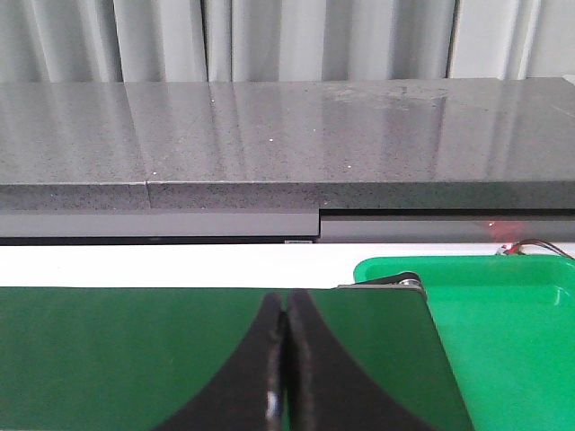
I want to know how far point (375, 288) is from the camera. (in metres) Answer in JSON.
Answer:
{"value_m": 0.403}
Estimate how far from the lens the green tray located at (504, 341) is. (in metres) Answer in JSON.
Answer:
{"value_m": 0.440}
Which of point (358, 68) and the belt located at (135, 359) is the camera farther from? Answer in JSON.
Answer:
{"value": "point (358, 68)"}
